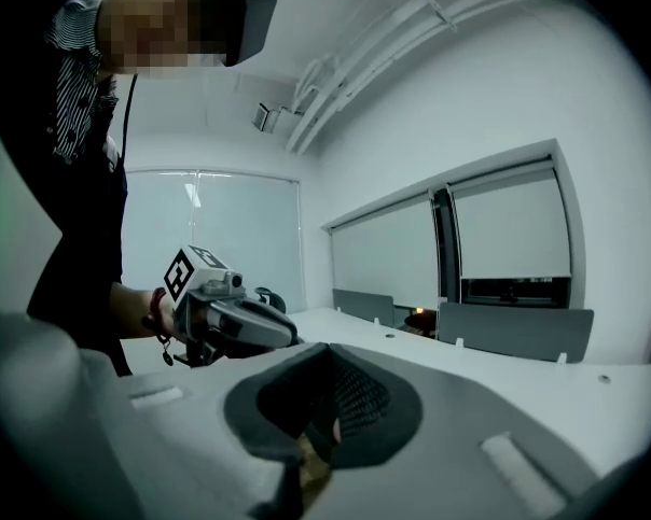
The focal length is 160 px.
Find the real distance, not the image one, between the spot at column 285, row 122 and the spot at column 337, row 113. Answer: 0.69 m.
Tell me how far into the scene the spot at column 437, row 224 sits, measured from the camera. Answer: 1.01 m.
Tell me the distance between the camera and the spot at column 379, row 207. Answer: 1.42 m.
